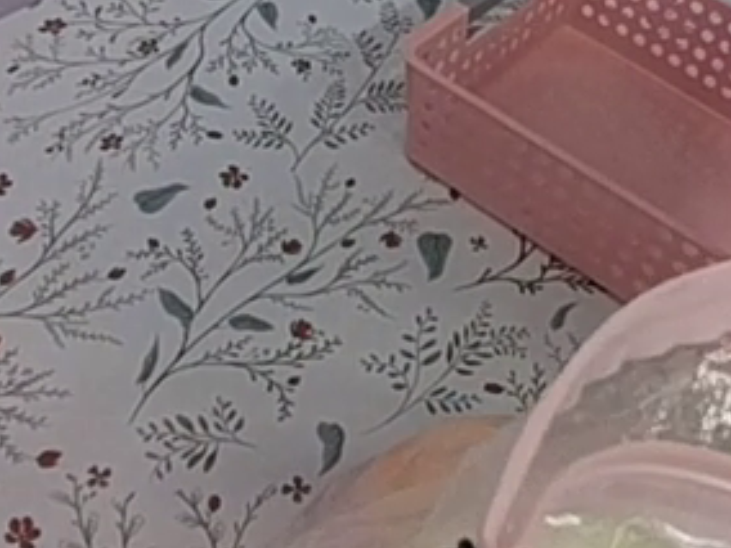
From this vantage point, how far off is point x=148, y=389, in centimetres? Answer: roughly 42.6 centimetres
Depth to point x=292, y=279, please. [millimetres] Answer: roughly 472 millimetres
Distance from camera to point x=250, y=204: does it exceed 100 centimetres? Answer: no
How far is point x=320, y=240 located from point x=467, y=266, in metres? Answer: roughly 0.083 metres
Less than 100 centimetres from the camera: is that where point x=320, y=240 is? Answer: yes
